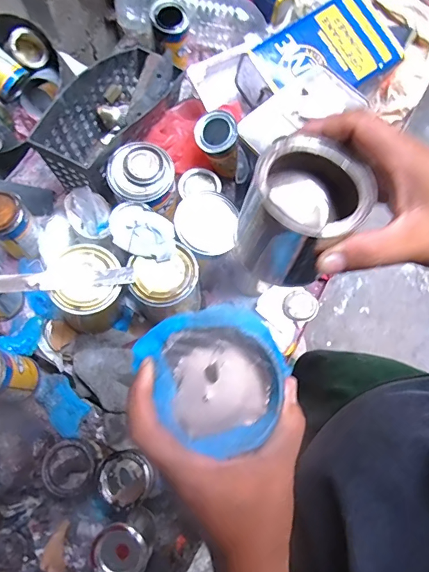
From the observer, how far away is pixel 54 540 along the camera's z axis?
1.945ft

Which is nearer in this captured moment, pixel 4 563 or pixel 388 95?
pixel 4 563

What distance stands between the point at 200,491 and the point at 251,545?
0.161ft

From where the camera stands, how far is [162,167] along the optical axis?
65.8 cm

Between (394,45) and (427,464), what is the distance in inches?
28.22

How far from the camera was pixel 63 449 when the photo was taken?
57.4 cm

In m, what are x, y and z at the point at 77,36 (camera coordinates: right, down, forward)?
(-0.436, -0.797, 1.325)

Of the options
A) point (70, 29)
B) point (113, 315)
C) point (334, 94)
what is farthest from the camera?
point (70, 29)

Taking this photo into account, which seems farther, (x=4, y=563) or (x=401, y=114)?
(x=401, y=114)

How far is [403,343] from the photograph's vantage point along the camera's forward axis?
1.40 m

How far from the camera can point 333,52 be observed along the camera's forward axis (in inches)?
28.08

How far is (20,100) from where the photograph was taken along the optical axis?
83.8 cm

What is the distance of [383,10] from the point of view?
0.81 metres

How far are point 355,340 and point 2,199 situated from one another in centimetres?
114.9

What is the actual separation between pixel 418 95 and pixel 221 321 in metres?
0.76

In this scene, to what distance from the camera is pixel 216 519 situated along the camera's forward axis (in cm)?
24.7

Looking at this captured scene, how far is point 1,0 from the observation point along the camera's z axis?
0.99 metres

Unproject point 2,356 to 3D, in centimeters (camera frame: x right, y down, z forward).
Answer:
(-27.8, 9.3, 54.5)

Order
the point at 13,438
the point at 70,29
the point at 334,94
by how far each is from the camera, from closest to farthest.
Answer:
the point at 13,438 < the point at 334,94 < the point at 70,29

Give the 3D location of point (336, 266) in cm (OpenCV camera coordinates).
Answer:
(7.3, -1.2, 25.0)

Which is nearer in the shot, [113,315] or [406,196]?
[406,196]

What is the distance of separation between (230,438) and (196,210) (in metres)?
0.51

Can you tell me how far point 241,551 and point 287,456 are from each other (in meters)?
0.06
